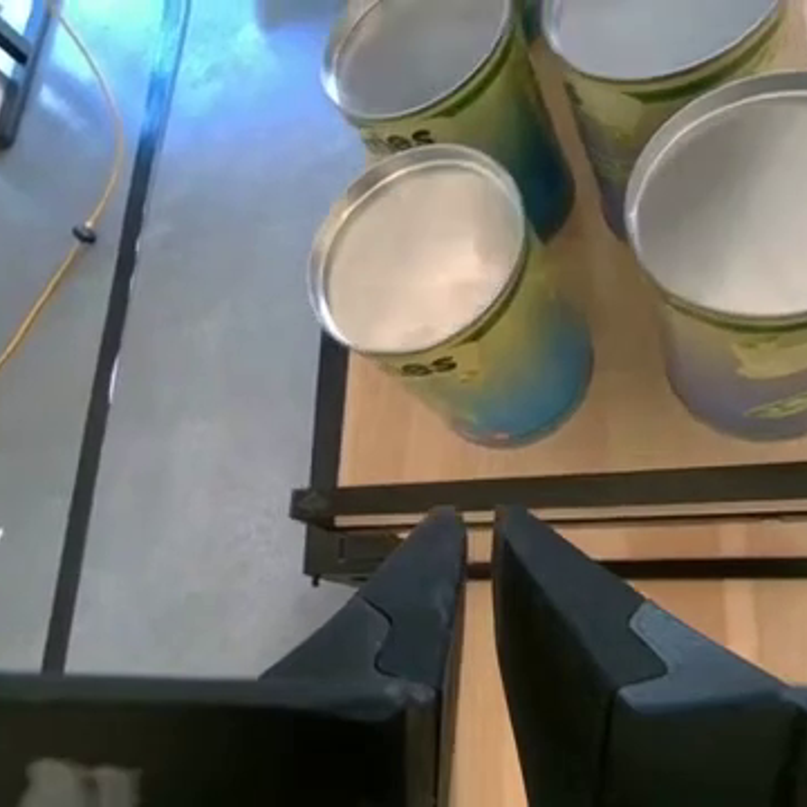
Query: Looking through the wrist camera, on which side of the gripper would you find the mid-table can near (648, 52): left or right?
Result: Right.
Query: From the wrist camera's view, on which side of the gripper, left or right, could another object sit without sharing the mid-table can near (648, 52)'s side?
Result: Left.
